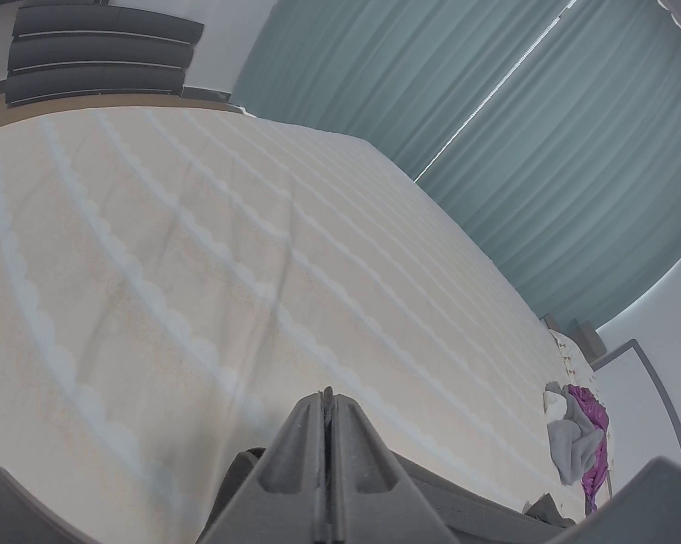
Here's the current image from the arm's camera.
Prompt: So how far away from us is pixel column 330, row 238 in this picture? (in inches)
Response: approximately 12.9 inches

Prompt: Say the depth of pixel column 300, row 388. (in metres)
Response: approximately 0.170 metres

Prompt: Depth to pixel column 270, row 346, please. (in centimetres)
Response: approximately 17.8 centimetres

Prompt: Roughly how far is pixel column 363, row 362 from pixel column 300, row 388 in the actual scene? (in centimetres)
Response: approximately 7.4 centimetres

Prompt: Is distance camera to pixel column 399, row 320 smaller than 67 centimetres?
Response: yes

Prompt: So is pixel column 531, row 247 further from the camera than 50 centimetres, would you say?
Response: yes

